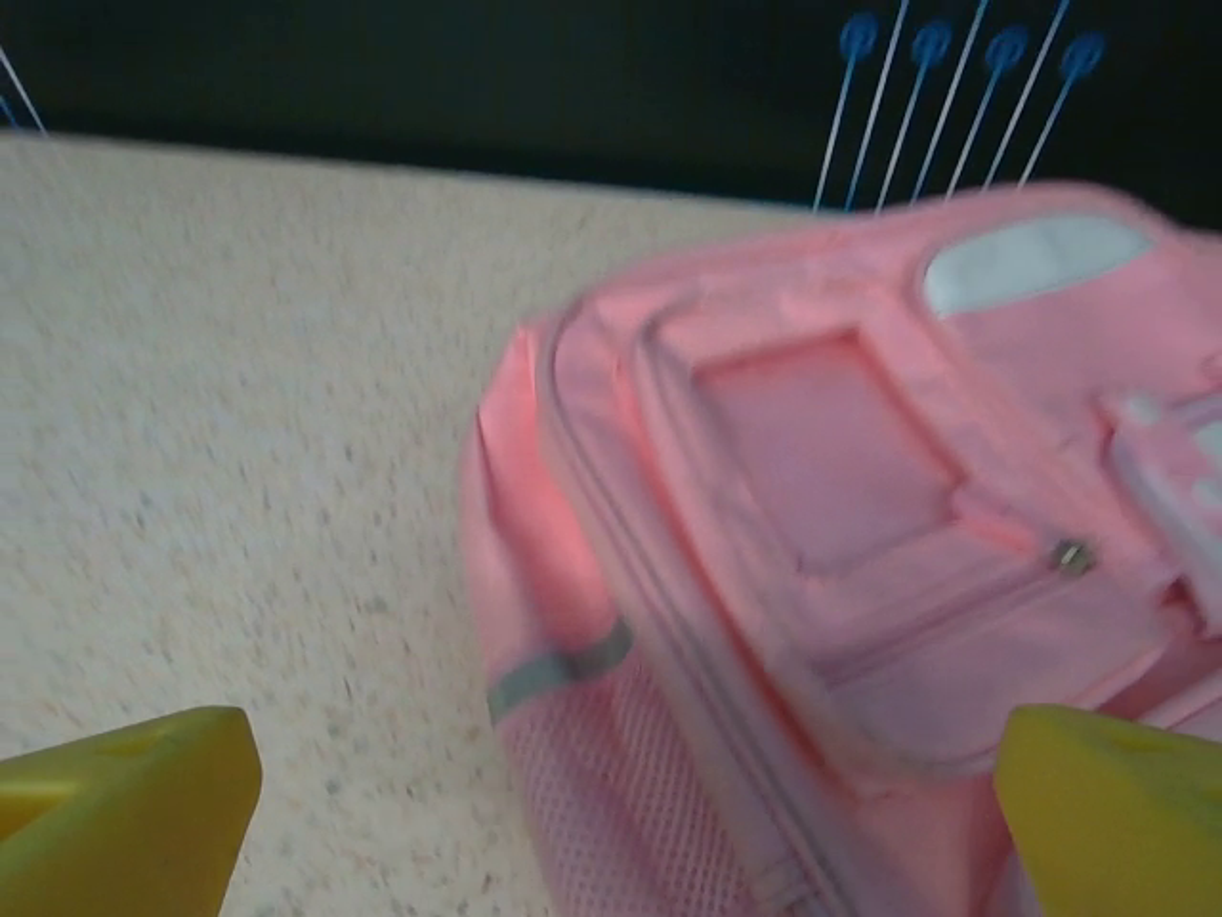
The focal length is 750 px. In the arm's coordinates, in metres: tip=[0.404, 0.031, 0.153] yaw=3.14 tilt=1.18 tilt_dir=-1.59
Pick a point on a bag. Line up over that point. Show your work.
Bag: pixel (841, 574)
Going straight down, the gripper lands at: (607, 910)
Error right in the image: about 0.063 m
Error up in the image: about 0.077 m
Image right, in the arm's axes = (cos(yaw), sin(yaw)) = (cos(3.14), sin(3.14)) = (-1.000, 0.002)
Image up, in the arm's axes = (-sin(yaw), cos(yaw)) = (-0.002, -1.000)
Move = error right * image right + error up * image up = 0.063 * (-1.000, 0.002) + 0.077 * (-0.002, -1.000) = (-0.063, -0.077) m
Target = tip + move = (0.404, 0.031) + (-0.063, -0.077) = (0.341, -0.046) m
Distance to move = sqrt((-0.063)^2 + (-0.077)^2) = 0.099 m
Lined up to begin with (within 0.02 m)? 0.099 >= 0.02, so no
